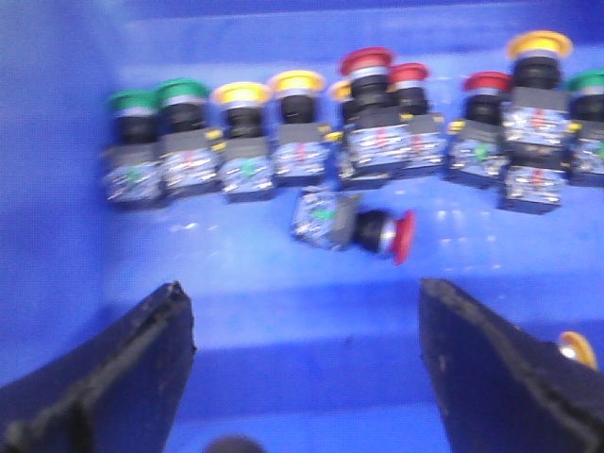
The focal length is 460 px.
how far left right up down to get on the blue crate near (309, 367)
Use a full sentence.
Answer: For the TCP to aim directly at the blue crate, the required in-plane correction is 0.6 centimeters to the right and 12.7 centimeters down.
With 7 centimeters more along my pointing direction, would I still be short of the blue crate? (yes/no)
Answer: Yes
